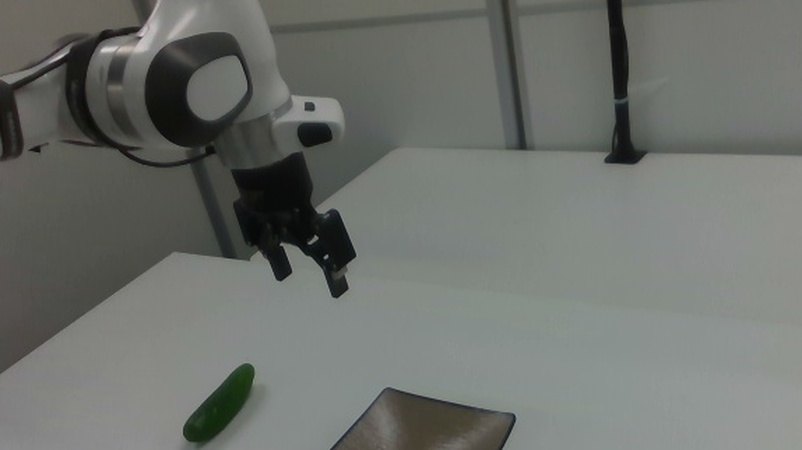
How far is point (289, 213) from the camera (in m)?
0.881
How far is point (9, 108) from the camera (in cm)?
69.3
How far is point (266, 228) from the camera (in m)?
0.911
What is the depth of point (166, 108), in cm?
70.0
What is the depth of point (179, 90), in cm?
69.8
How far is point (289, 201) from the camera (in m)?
0.863
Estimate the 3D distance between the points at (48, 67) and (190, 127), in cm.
14.1
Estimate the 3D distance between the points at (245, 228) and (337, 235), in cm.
13.8
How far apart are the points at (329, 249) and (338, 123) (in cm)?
12.9
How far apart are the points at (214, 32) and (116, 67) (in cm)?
8.8
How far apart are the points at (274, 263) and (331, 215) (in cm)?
13.5
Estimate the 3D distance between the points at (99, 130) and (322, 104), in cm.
21.4
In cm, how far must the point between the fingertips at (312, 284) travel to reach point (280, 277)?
4.5
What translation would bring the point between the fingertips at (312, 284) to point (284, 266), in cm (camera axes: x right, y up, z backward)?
-3.5, 2.2, -1.9
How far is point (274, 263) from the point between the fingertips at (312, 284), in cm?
5.1
